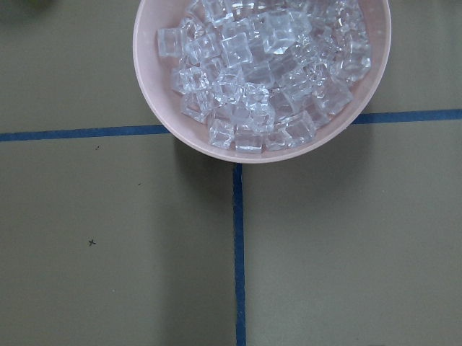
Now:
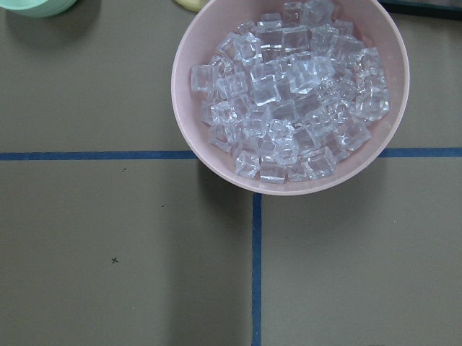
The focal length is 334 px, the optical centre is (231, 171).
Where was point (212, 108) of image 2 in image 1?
[181, 74]
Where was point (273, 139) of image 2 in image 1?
[247, 104]
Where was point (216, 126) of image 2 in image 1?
[188, 94]
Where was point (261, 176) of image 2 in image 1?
[237, 146]
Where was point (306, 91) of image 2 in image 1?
[282, 51]
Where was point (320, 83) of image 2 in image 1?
[295, 40]
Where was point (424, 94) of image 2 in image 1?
[413, 53]
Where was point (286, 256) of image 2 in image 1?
[270, 232]
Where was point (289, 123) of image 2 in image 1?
[264, 87]
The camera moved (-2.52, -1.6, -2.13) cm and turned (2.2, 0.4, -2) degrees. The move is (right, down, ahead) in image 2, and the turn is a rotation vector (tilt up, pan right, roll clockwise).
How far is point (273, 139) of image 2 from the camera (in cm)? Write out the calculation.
Same point in image 1: (247, 104)
Lens distortion: small
Corrected for the turn = (247, 104) rotated by (-2.2, -0.4, 2) degrees = (247, 118)
Disparity in x = 247 − 273 = -26 px
Pixels from centre = 247 − 231 = 16 px
Depth = (focal length × move right − pixels from centre × move ahead) ÷ disparity = (334 × (-2.52) − 16 × (-2.13)) ÷ (-26) = (-841.68 − (-34.08)) ÷ (-26) = -807.6 ÷ (-26) = 31.1 cm
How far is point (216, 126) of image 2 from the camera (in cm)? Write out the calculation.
Same point in image 1: (188, 94)
Lens distortion: small
Corrected for the turn = (188, 94) rotated by (-2.2, -0.4, 2) degrees = (188, 106)
Disparity in x = 188 − 216 = -28 px
Pixels from centre = 188 − 231 = -43 px
Depth = (focal length × move right − pixels from centre × move ahead) ÷ disparity = (334 × (-2.52) − (-43) × (-2.13)) ÷ (-28) = (-841.68 − 91.59) ÷ (-28) = -933.27 ÷ (-28) = 33.3 cm
